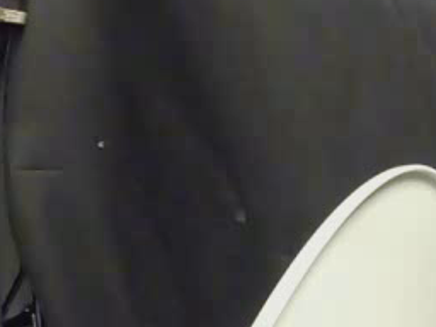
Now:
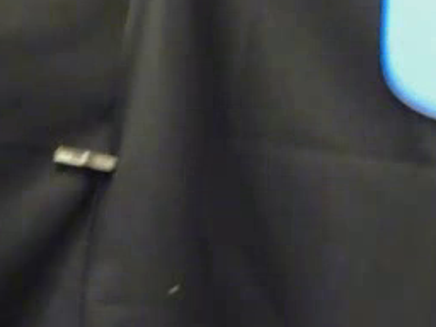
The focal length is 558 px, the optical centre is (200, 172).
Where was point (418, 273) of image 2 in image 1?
[362, 105]
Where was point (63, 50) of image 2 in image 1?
out of view
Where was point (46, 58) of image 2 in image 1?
out of view
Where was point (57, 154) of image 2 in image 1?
out of view
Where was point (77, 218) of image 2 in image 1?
out of view
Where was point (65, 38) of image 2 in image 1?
out of view
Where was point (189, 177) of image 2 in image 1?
[105, 28]
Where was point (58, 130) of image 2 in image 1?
out of view
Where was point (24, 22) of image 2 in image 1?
out of view
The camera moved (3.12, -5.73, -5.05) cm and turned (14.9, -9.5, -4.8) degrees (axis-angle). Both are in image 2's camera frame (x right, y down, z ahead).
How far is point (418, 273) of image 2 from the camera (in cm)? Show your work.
In image 1: (362, 105)
Lens distortion: too large to triangulate
Depth ≈ 71.7 cm
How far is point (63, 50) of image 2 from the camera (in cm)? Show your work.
In image 1: out of view, so can't triangulate
Depth ≈ 102.2 cm
